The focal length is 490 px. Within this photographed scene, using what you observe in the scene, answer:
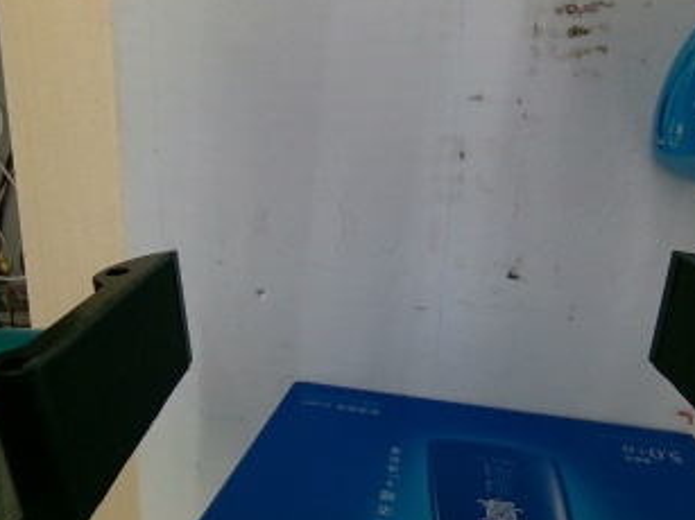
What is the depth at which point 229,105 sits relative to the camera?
0.29m

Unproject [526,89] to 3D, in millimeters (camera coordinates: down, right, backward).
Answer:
(-93, 97, -260)

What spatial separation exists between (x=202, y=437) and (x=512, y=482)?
0.21 meters

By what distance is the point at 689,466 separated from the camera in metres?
0.25

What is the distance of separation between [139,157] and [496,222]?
221mm

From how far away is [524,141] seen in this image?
266mm

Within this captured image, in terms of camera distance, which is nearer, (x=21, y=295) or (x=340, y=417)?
(x=340, y=417)

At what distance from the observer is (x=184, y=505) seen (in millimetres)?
361

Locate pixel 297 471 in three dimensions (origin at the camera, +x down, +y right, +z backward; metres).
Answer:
(0.100, -0.023, -0.233)

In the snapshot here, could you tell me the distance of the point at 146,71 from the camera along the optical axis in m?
0.30

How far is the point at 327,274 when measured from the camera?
0.30 m

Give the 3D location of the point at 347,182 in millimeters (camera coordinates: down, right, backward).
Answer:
(-46, 0, -289)

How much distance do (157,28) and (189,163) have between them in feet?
0.26

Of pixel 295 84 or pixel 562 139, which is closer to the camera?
pixel 562 139

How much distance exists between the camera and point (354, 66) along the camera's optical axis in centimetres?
27.5

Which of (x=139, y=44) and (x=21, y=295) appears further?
(x=21, y=295)

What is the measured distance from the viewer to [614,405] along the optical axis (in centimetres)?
28.8

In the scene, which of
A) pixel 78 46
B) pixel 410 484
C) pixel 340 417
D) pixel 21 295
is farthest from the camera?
pixel 21 295

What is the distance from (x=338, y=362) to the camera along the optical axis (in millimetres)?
315

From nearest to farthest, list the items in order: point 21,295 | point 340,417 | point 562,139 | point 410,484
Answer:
point 410,484 < point 562,139 < point 340,417 < point 21,295

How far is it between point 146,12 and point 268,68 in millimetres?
80

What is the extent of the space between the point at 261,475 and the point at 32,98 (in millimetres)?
291

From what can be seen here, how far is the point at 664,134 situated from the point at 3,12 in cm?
40.6
